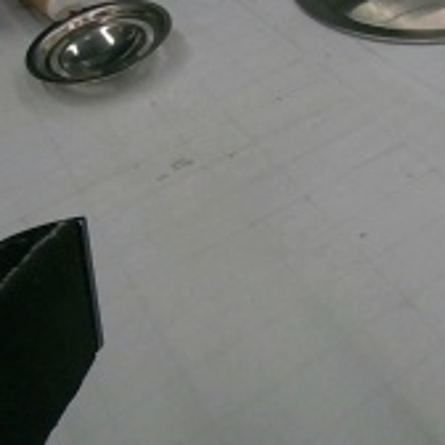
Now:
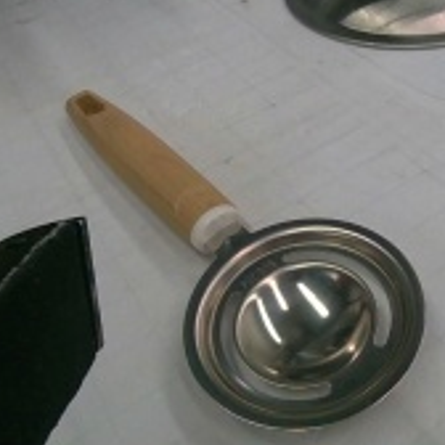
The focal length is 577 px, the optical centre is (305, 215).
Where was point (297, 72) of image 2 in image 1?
[304, 65]
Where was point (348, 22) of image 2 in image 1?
[354, 14]
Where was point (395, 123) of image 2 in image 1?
[404, 119]
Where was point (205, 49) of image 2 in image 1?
[209, 39]
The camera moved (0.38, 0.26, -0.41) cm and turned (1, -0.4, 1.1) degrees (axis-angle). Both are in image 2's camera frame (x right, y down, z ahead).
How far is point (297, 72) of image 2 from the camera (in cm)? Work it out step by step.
Match in image 1: (304, 65)
Lens distortion: small
Corrected for the turn = (304, 65) rotated by (-1, 0.4, -1.1) degrees = (305, 76)
Parallax in x = 305 - 297 = 8 px, too small to triangulate
Depth: about 28.0 cm
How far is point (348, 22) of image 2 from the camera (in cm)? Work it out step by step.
Match in image 1: (354, 14)
Lens distortion: small
Corrected for the turn = (354, 14) rotated by (-1, 0.4, -1.1) degrees = (354, 24)
Parallax in x = 354 - 348 = 6 px, too small to triangulate
Depth: about 30.2 cm
